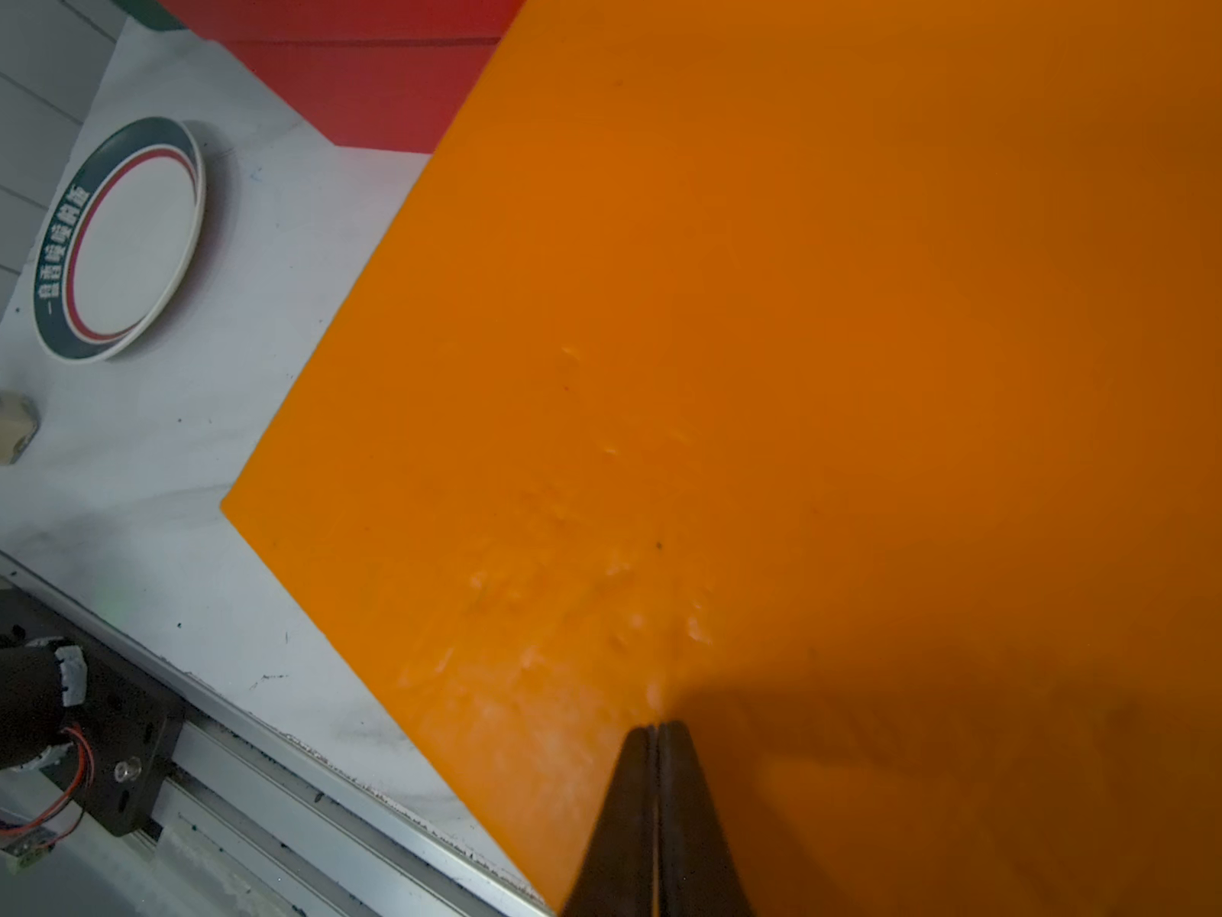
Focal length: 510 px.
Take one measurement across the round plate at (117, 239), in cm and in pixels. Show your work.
True span ≈ 18.5 cm
Edge pixels: (69, 362), (167, 118)
Apparent span = √((167 - 69)² + (362 - 118)²) = 263 px
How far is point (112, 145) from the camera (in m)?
0.412
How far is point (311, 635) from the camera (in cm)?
27.4
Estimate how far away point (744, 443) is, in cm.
9.9
